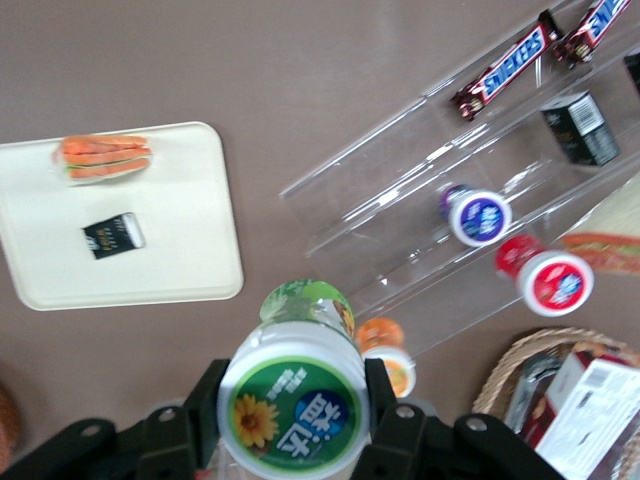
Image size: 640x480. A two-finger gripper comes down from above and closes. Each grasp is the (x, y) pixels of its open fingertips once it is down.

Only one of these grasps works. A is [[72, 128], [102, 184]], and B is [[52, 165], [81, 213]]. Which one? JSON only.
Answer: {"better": "A", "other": "misses"}

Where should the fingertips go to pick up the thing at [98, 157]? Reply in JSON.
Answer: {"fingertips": [[71, 126], [101, 187]]}

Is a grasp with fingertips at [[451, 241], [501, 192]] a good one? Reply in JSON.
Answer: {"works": true}

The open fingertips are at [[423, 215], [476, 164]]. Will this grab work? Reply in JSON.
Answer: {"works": false, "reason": "slips"}

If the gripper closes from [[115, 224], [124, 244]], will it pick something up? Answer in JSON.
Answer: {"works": false, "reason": "too_narrow"}

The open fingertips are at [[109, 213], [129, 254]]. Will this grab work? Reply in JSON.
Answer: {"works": true}

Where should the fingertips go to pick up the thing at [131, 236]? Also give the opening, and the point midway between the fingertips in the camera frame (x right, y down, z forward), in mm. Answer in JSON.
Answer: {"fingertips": [[107, 212], [126, 257]], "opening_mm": 74, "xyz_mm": [-317, -9, 588]}

